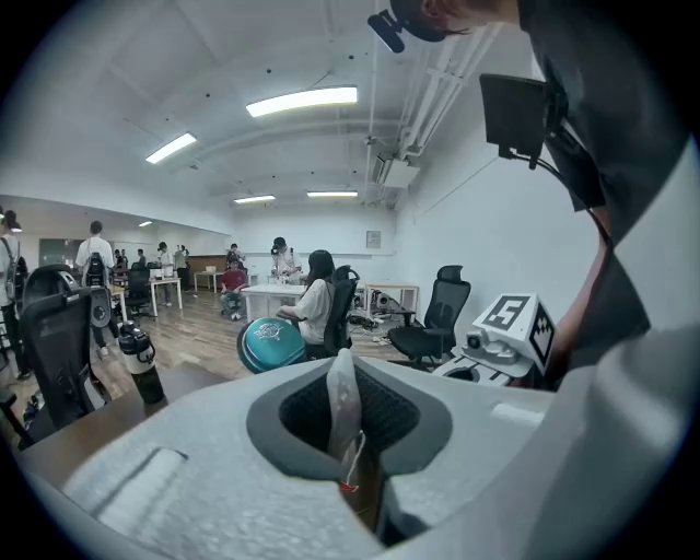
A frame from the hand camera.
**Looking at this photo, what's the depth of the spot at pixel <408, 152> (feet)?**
The camera is 6.8 feet from the spot at pixel <408, 152>.

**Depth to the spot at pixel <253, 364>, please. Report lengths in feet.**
It's 0.5 feet away.

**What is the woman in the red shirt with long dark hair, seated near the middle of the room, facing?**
The seated person with long dark hair is wearing a light-coloured top, not a red one, and is facing a white table.

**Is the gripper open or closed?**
I can't tell for certain, because the gripper's jaws aren't clearly visible in this view.

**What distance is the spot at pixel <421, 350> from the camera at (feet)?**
4.2 feet or so.

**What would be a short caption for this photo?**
Fisheye view of people in a bright workroom

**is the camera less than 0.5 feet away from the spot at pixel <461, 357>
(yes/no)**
no

